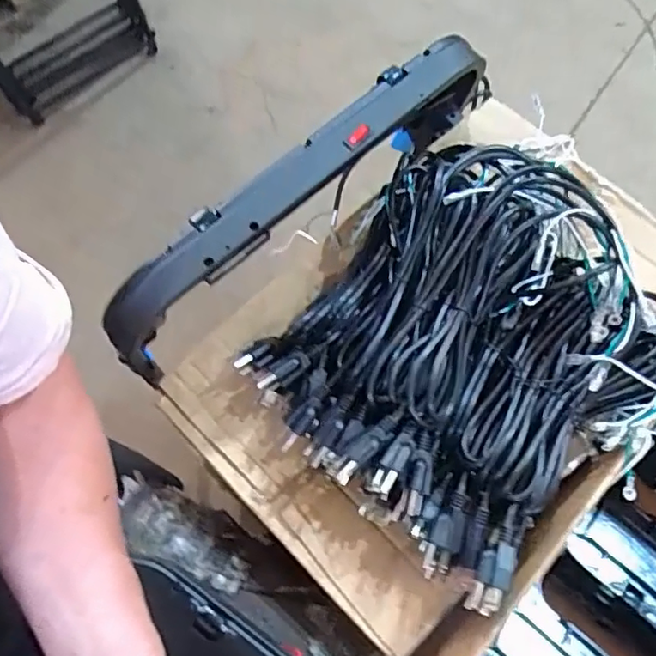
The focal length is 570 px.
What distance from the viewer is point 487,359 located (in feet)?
1.83

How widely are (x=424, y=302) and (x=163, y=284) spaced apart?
0.782 feet

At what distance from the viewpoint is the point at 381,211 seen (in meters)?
0.62

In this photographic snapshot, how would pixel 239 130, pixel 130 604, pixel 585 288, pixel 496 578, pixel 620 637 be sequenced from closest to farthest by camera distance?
pixel 130 604
pixel 496 578
pixel 585 288
pixel 620 637
pixel 239 130

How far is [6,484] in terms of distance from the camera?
0.40m

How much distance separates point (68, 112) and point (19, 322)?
1.82 metres

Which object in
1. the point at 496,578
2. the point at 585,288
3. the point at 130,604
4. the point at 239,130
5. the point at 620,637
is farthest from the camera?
the point at 239,130

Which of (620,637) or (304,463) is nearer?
(304,463)

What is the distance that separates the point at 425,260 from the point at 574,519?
27.1cm

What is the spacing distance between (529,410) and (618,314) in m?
0.12

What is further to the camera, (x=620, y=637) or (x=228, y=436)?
(x=620, y=637)

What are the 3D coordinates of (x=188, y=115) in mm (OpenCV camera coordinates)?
(-472, -719, 1928)

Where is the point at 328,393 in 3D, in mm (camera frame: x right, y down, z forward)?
(0, 63, 546)

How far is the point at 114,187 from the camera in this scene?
6.362 ft

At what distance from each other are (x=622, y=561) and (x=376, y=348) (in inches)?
16.71

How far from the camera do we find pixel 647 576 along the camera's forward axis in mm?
664

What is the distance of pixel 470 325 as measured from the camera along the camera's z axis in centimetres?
52.8

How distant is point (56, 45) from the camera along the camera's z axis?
193.0 centimetres

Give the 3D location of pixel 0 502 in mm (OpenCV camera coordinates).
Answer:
(-231, 123, 401)

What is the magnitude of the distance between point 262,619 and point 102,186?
67.96 inches

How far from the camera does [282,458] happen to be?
57.2cm

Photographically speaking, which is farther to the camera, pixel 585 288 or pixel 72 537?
pixel 585 288

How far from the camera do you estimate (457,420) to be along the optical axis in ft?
1.77
